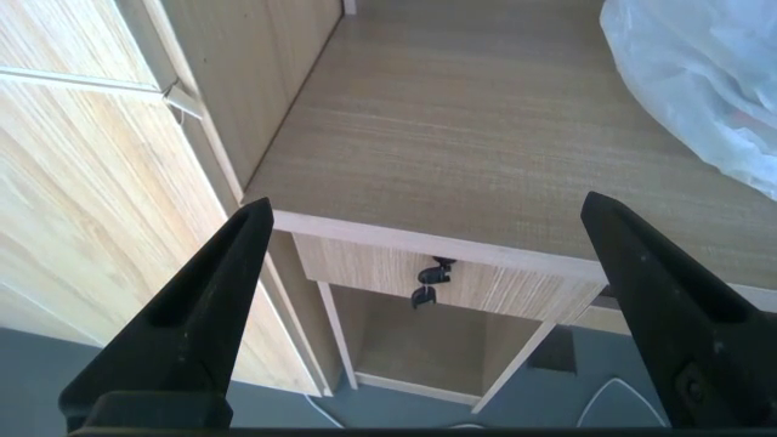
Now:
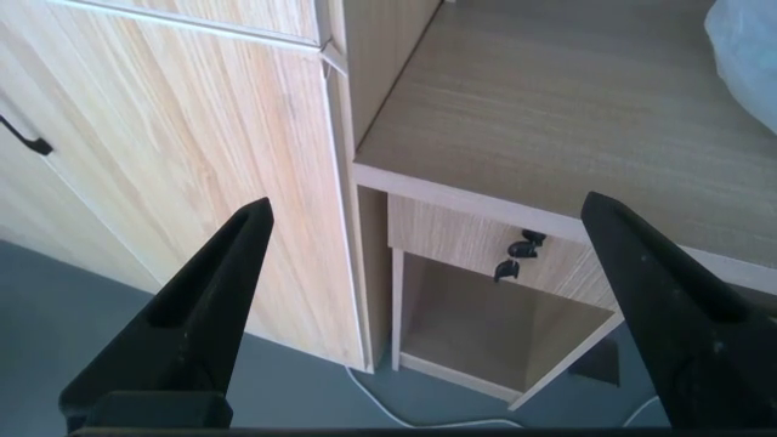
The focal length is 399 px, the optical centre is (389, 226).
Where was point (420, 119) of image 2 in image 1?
[315, 147]
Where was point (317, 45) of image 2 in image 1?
[158, 90]
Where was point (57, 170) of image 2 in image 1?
out of view
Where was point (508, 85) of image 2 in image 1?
[409, 101]
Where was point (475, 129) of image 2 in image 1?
[373, 152]
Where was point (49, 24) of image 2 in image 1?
out of view
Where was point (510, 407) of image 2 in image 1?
[473, 410]
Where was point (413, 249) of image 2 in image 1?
[333, 280]
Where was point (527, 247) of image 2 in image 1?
[437, 272]
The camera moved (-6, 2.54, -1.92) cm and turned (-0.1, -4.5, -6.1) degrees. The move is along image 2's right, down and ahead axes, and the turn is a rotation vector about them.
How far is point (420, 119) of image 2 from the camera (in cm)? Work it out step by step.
Same point in image 1: (315, 147)
Lens distortion: small
Without the rotation = (315, 147) rotated by (0.1, 4.5, 6.1) degrees = (356, 141)
Disparity in x = 356 − 420 = -64 px
Pixels from centre = 356 − 389 = -33 px
Depth = (focal length × move right − pixels from centre × move ahead) ÷ disparity = (399 × (-6) − (-33) × (-1.92)) ÷ (-64) = (-2394 − 63.36) ÷ (-64) = -2457.36 ÷ (-64) = 38.4 cm
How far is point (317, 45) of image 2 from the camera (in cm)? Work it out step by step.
Same point in image 1: (158, 90)
Lens distortion: small
Without the rotation = (158, 90) rotated by (0.1, 4.5, 6.1) degrees = (213, 73)
Disparity in x = 213 − 317 = -104 px
Pixels from centre = 213 − 389 = -176 px
Depth = (focal length × move right − pixels from centre × move ahead) ÷ disparity = (399 × (-6) − (-176) × (-1.92)) ÷ (-104) = (-2394 − 337.92) ÷ (-104) = -2731.92 ÷ (-104) = 26.3 cm
